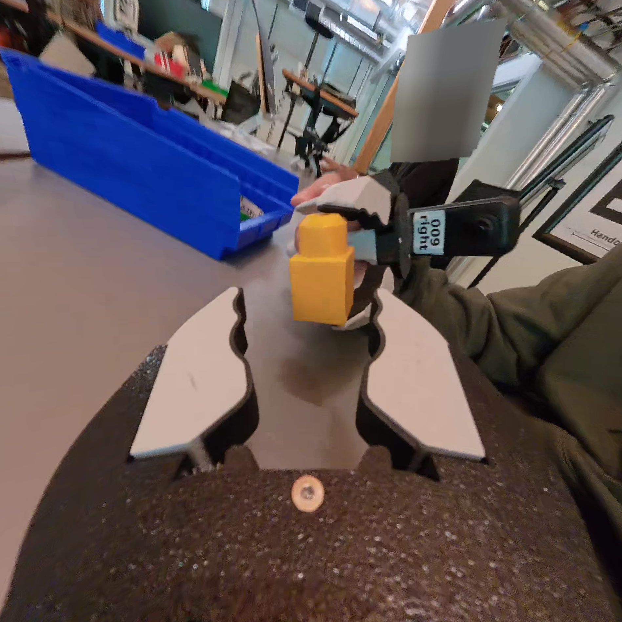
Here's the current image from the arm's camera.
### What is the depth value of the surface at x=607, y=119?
The depth is 69.2 centimetres.

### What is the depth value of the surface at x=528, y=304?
The depth is 35.8 centimetres.

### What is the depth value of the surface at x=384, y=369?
The depth is 8.0 centimetres.

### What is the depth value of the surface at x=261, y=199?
The depth is 46.6 centimetres.

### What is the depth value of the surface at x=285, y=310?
The depth is 30.6 centimetres.

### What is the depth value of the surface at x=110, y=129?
The depth is 27.3 centimetres.

